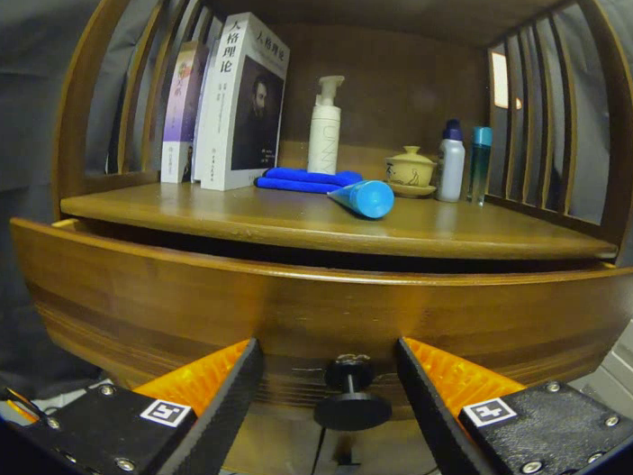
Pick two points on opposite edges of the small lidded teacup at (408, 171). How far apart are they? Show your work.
Real size ≈ 7.1 cm
Endpoints: (385, 171), (434, 171)
Size in the image = 434 - 385 = 49 px
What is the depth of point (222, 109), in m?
0.301
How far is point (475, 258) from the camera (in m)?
0.188
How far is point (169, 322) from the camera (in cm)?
14.0
